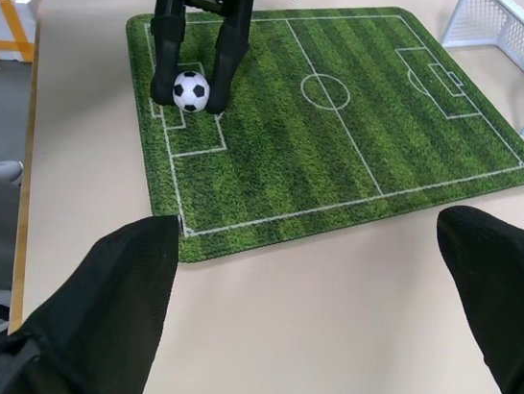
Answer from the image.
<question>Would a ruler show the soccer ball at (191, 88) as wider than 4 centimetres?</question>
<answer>No</answer>
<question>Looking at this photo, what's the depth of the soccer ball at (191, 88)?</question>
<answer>21 centimetres</answer>
